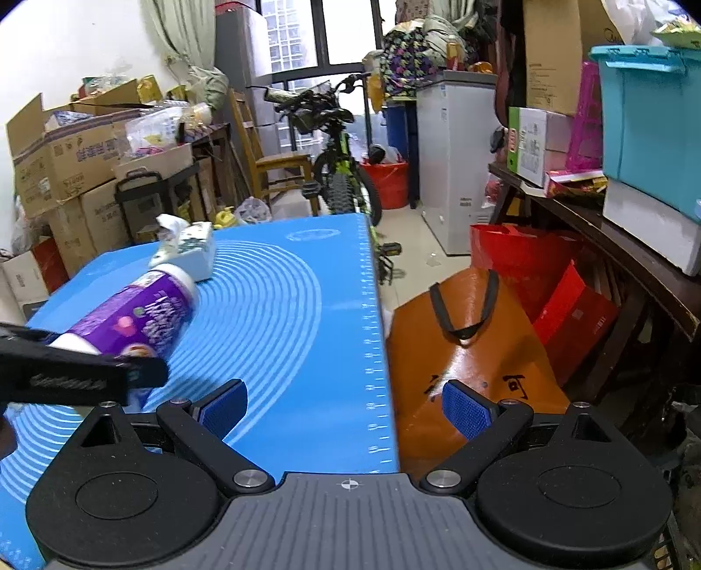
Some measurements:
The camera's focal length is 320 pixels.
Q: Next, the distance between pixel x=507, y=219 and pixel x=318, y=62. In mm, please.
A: Around 2467 millimetres.
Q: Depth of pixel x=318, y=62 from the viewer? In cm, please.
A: Around 234.3 centimetres.
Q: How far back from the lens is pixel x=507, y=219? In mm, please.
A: Around 1003 millimetres.
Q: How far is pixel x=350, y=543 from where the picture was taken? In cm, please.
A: Around 4.2 centimetres.
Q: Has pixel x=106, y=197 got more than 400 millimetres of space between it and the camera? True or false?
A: True.
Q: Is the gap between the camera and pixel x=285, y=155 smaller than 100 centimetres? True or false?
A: False.
